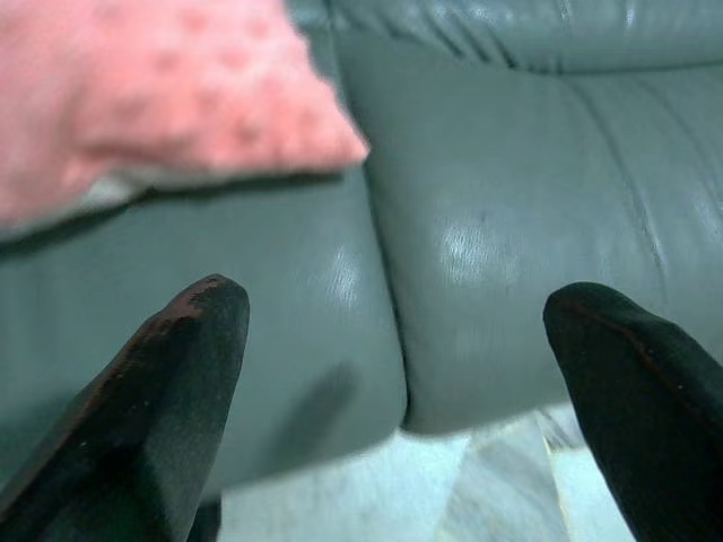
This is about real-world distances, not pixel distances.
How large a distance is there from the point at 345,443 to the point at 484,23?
28.3cm

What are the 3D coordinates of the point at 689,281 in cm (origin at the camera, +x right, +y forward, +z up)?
(20.0, 27.7, -0.6)

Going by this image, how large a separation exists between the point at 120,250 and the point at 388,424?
0.563 ft

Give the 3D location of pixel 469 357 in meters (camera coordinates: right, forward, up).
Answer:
(0.060, 0.255, -0.048)

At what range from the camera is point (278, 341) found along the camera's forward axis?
221mm

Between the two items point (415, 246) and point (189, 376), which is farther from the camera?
point (415, 246)

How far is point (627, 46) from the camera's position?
33.5cm

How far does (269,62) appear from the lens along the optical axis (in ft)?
0.594

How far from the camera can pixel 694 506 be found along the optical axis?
6.1cm

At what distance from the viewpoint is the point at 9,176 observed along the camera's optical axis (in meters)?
0.146

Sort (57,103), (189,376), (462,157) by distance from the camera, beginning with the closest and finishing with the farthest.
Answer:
(189,376), (57,103), (462,157)

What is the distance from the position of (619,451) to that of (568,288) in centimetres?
3.5

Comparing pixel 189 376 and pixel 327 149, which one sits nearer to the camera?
pixel 189 376

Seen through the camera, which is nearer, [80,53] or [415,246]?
[80,53]

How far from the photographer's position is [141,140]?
162 millimetres

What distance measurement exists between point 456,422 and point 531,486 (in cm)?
49.0

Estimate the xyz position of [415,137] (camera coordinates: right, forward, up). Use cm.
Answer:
(3.0, 25.6, 7.5)

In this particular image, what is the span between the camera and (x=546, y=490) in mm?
677

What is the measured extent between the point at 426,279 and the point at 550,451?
58.2 cm

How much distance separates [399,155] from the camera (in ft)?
0.824

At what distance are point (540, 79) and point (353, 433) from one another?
25.2 cm

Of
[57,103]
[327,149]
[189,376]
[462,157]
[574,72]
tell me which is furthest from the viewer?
[574,72]

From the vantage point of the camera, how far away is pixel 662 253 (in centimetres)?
27.1
